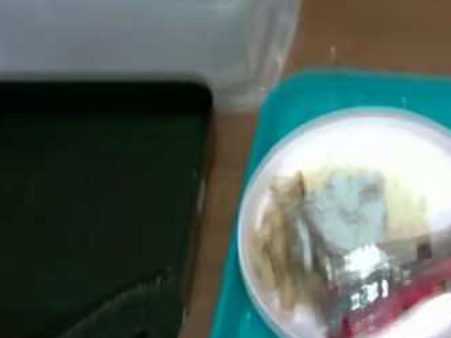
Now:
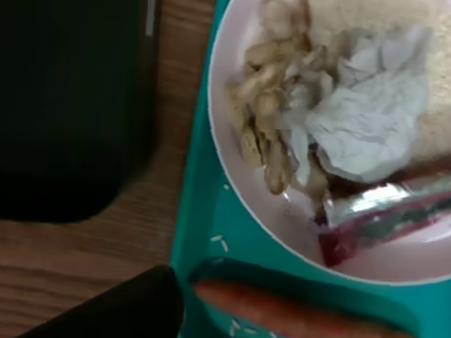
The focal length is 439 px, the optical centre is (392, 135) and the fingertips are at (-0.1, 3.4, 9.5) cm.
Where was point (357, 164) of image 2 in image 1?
[342, 240]
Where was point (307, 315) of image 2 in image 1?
out of view
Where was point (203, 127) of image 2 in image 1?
[234, 266]
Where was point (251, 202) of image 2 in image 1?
[270, 311]
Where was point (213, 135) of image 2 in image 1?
[242, 269]
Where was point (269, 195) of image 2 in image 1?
[285, 312]
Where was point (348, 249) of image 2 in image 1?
[349, 323]
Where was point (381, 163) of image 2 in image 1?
[359, 240]
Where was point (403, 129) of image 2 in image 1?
[371, 218]
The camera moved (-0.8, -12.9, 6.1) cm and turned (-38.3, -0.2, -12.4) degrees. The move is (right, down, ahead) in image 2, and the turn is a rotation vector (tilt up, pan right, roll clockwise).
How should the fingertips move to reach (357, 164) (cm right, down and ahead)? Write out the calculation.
Match in image 1: (342, 240)
Lens distortion: small
Without the rotation = (342, 240) rotated by (38.3, 0.2, 12.4) degrees = (351, -81)
Parallax in y = -81 − 164 = -245 px
Pixels from centre = -81 − 135 = -216 px
Depth = (focal length × move down − pixels from centre × move ahead) ÷ parallax = (439 × (-12.9) − (-216) × 6.1) ÷ (-245) = (-5663.1 − (-1317.6)) ÷ (-245) = -4345.5 ÷ (-245) = 17.7 cm
Right of the camera = (x − centre x) × depth ÷ focal length = (357 − 392) × 17.7 ÷ 439 = -1.4 cm
Down from the camera = (y − centre y) × depth ÷ focal length = (164 − 135) × 17.7 ÷ 439 = 1.2 cm
Offset = (right, down, depth) − fingertips = (-1.4, 1.2, 17.7) − (-0.1, 3.4, 9.5) = (-1.3, -2.2, 8.2) cm
Between the fingers? no
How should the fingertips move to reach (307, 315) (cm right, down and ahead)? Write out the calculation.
Match in image 1: out of view, so can't triangulate
Depth by eye ≈ 22.2 cm
Right of the camera = (x − centre x) × depth ÷ focal length = (307 − 392) × 22.2 ÷ 439 = -4.3 cm
Down from the camera = (y − centre y) × depth ÷ focal length = (315 − 135) × 22.2 ÷ 439 = 9.1 cm
Offset = (right, down, depth) − fingertips = (-4.3, 9.1, 22.2) − (-0.1, 3.4, 9.5) = (-4.2, 5.7, 12.7) cm
Between the fingers? no
